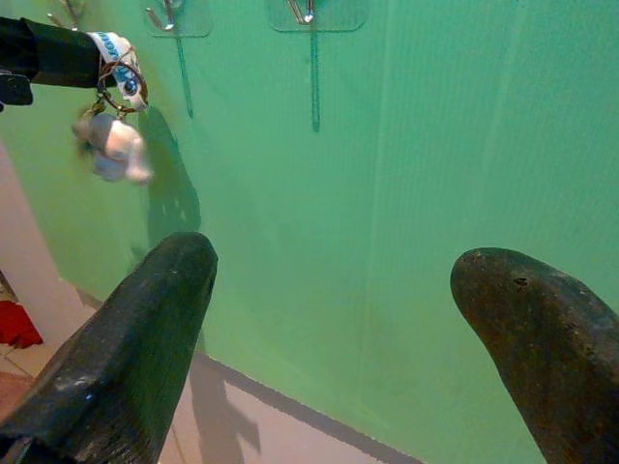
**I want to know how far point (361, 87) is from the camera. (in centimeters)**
Its depth is about 20.2 cm.

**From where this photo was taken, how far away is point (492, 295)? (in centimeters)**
Estimated at 8.4 cm.

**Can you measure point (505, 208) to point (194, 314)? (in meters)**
Around 0.164 m, point to point.

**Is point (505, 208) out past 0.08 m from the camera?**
Yes.

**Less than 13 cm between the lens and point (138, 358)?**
Yes.

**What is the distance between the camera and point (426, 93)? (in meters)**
That's 0.187 m.

